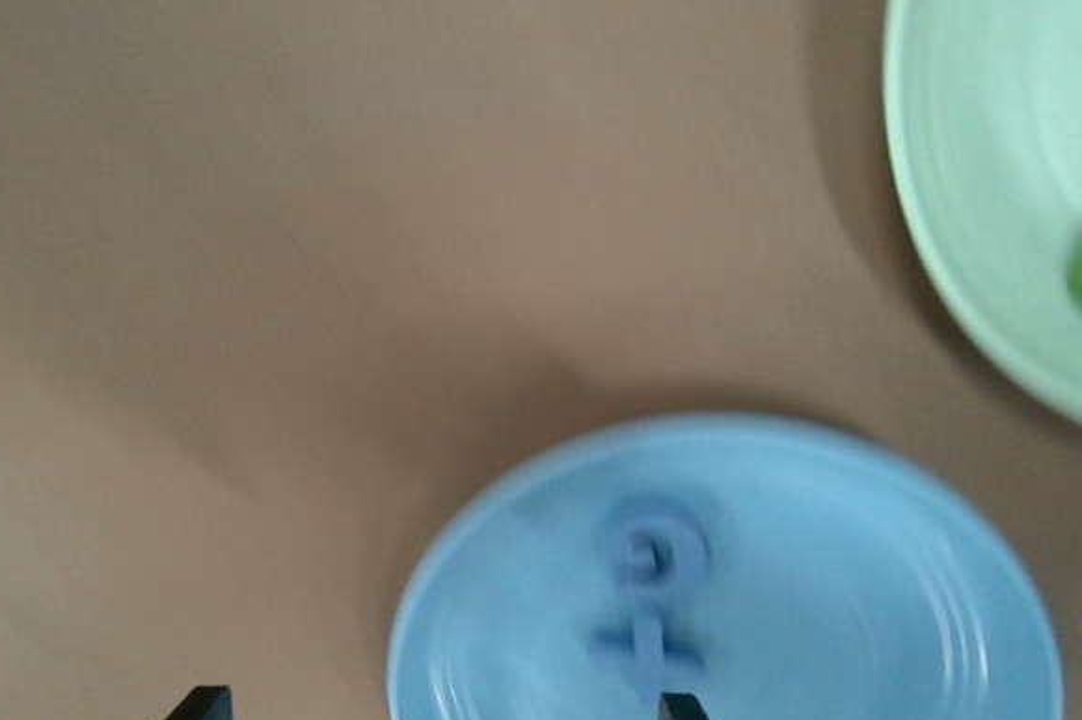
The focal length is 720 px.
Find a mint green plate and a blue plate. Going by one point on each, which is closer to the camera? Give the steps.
Mint green plate: pixel (980, 73), depth ≈ 16.6 cm
Blue plate: pixel (865, 627), depth ≈ 22.0 cm
Compare the depths: 16.6 < 22.0
Closer to the camera: mint green plate
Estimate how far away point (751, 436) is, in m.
0.194
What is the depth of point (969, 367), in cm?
19.6
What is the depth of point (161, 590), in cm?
26.6
